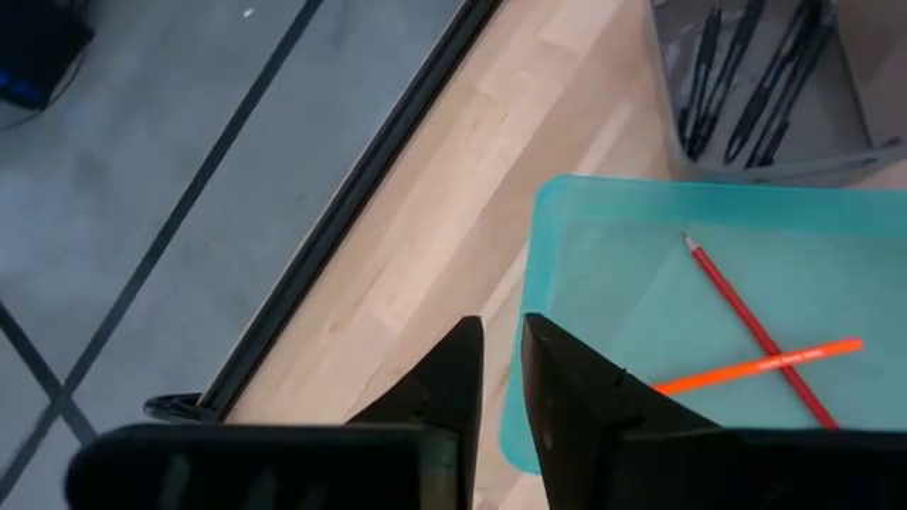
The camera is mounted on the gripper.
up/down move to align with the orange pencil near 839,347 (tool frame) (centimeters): down: 10
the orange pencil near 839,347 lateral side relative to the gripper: right
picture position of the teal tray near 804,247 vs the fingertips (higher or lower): higher
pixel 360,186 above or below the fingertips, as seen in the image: above
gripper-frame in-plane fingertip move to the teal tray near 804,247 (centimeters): right: 22, down: 4
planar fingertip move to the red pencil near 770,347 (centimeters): right: 20, down: 10
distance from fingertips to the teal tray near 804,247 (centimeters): 30
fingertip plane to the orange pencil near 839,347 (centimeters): 16
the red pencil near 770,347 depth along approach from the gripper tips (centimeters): 17
